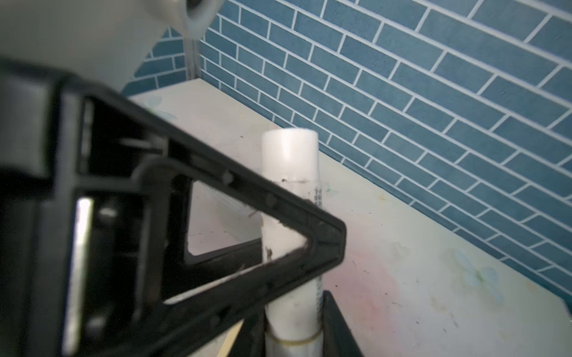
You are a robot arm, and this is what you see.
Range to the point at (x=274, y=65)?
Approx. 54.3 cm.

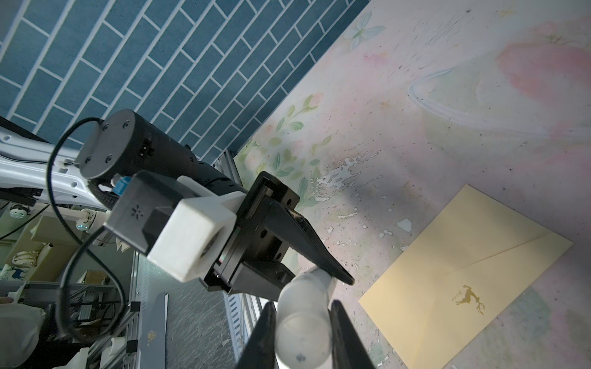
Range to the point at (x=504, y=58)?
Approx. 32.4 cm.

